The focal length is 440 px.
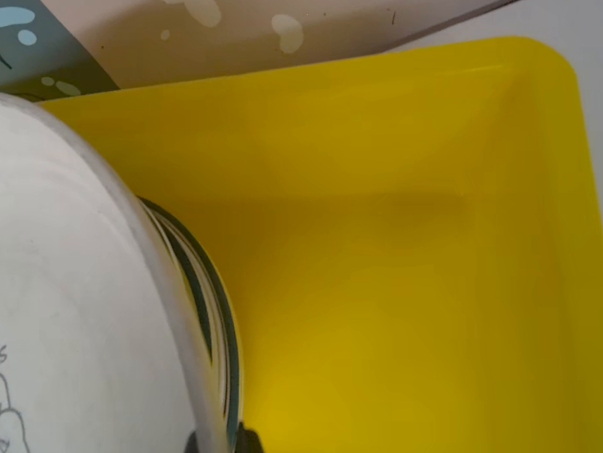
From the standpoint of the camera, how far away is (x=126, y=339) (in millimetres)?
108

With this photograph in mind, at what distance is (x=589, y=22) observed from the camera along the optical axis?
0.839ft

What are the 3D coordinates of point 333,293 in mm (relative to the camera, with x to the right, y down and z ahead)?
(14, 32, 233)

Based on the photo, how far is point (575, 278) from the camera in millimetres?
131

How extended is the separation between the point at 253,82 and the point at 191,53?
0.375ft

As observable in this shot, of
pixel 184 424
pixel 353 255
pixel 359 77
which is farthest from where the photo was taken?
pixel 353 255

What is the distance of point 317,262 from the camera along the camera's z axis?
238 millimetres

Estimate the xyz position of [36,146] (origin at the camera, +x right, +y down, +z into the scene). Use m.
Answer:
(-0.077, -0.022, 0.115)

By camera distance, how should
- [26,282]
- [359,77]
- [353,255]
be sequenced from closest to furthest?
1. [26,282]
2. [359,77]
3. [353,255]

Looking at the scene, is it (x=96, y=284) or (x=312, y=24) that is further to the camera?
(x=312, y=24)

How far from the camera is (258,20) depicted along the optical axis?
0.253m

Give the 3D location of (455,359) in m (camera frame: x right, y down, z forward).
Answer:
(0.067, 0.056, 0.219)

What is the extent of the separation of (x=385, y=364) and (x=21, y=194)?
0.173 meters

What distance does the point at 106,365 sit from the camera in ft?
0.361

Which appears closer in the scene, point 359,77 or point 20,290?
point 20,290

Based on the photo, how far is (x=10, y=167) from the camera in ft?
0.406

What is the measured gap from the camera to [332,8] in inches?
10.27

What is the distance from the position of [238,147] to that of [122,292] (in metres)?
0.107

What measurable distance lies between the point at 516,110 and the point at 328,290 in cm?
11.6

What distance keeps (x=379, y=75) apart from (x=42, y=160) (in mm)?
116

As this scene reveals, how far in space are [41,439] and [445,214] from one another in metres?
0.195

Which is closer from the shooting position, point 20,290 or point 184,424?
point 184,424

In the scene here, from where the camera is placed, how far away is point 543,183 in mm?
142
